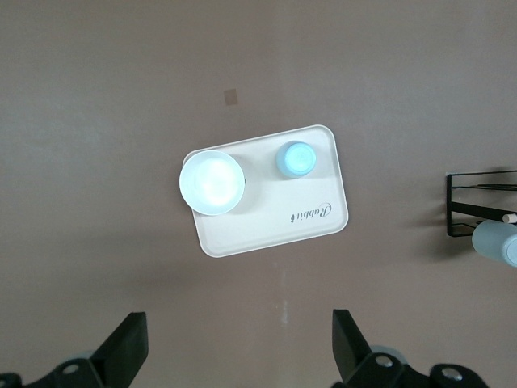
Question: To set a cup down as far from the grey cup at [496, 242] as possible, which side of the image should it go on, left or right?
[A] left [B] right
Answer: [A] left

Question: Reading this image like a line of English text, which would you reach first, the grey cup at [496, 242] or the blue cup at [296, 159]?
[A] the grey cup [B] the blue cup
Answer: [B] the blue cup

